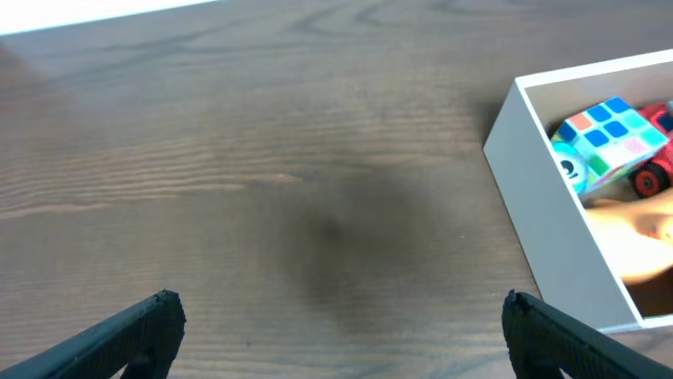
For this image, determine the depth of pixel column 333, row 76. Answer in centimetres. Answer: 42.8
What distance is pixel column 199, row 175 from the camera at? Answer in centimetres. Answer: 38.2
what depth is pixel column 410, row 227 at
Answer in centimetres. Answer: 32.8
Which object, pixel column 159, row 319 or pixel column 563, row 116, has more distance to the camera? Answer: pixel column 563, row 116
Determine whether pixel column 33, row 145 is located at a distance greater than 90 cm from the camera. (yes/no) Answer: no
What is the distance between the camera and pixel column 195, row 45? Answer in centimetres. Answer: 48.5
